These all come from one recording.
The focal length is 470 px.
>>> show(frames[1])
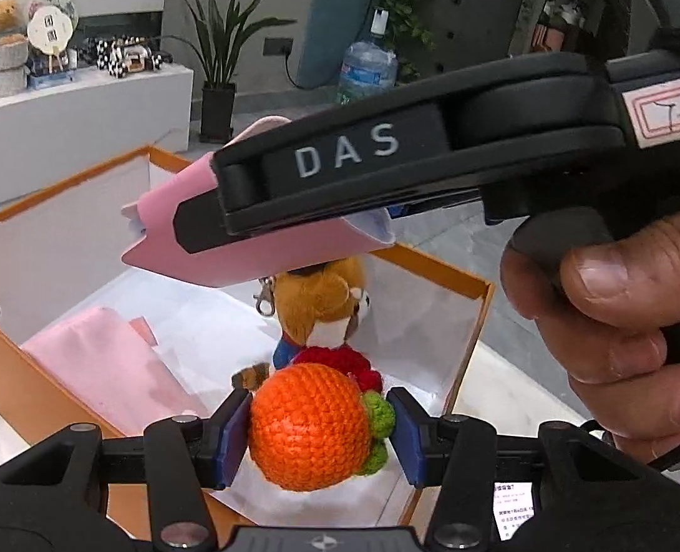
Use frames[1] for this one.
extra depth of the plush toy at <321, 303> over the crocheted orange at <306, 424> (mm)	144
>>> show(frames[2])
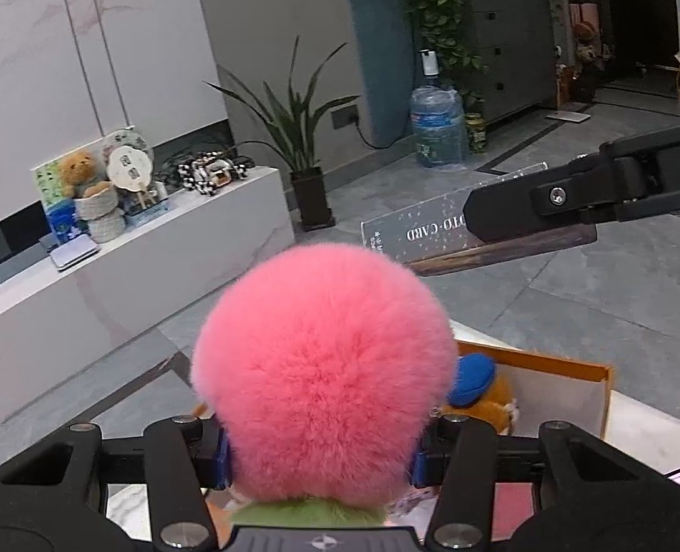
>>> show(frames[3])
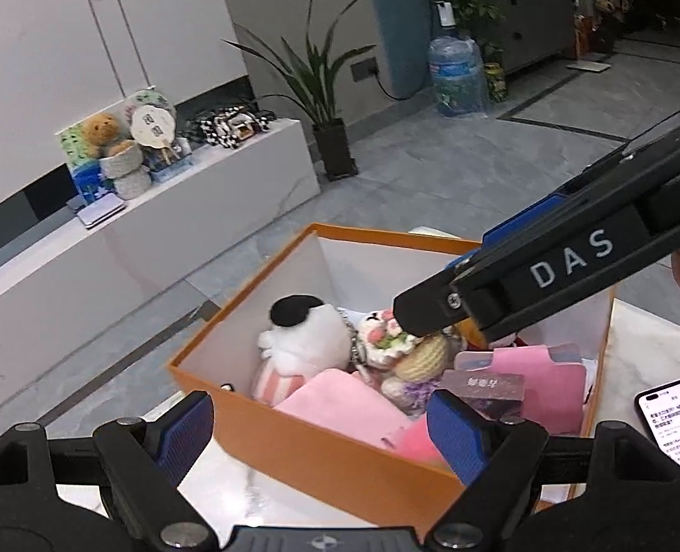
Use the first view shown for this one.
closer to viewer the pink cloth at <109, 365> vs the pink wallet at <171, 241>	pink wallet
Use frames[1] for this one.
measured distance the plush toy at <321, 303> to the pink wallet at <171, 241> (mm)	119
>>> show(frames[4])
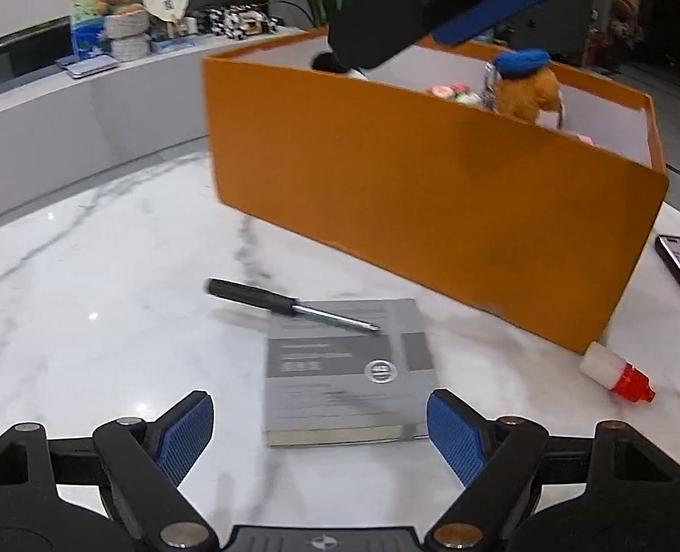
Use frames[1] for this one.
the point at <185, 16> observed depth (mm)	1510
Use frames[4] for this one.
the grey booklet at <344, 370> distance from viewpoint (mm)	213
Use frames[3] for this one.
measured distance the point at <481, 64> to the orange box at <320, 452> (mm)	2182
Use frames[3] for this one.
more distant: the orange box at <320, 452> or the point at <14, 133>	point at <14, 133>
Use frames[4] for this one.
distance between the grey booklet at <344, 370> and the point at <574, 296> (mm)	128
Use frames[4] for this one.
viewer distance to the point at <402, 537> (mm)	60
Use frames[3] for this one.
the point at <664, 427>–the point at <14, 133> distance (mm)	1686
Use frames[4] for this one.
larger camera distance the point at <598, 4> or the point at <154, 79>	point at <598, 4>
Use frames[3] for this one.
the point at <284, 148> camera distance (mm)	1592
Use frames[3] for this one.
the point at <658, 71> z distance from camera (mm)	2362
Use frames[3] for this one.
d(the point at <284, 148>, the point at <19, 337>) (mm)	1089
